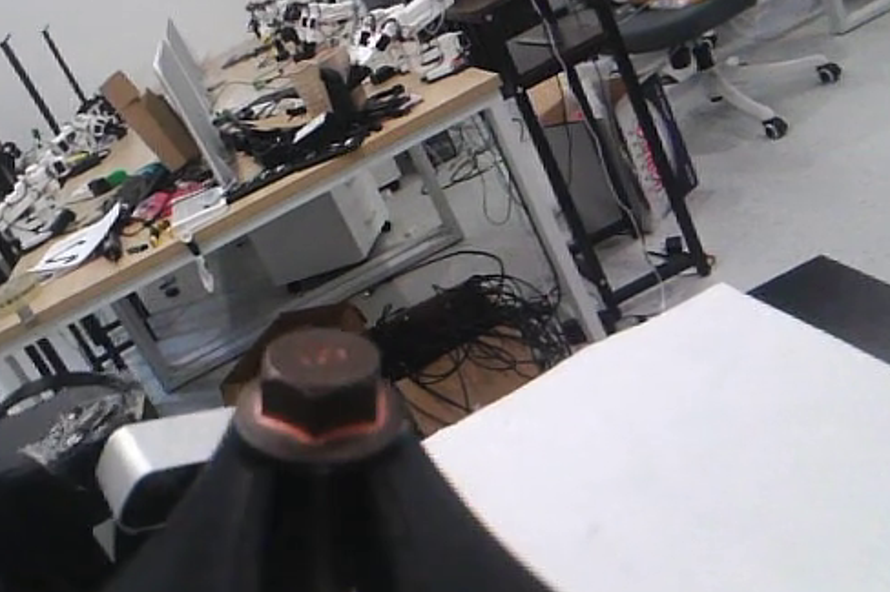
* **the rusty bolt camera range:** 4.0 in.
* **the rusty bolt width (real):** 0.5 in.
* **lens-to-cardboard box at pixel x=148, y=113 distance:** 86.2 in.
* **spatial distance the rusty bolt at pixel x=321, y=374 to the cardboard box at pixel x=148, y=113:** 84.7 in.
